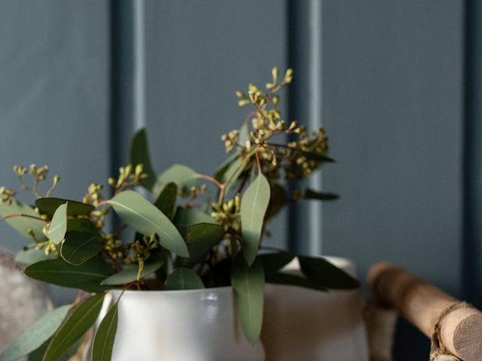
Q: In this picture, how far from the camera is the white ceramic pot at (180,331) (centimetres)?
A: 49 cm
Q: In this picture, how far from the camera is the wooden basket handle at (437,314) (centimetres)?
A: 52 cm
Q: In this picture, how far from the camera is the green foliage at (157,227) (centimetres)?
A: 49 cm
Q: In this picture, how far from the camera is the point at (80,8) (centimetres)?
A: 68 cm
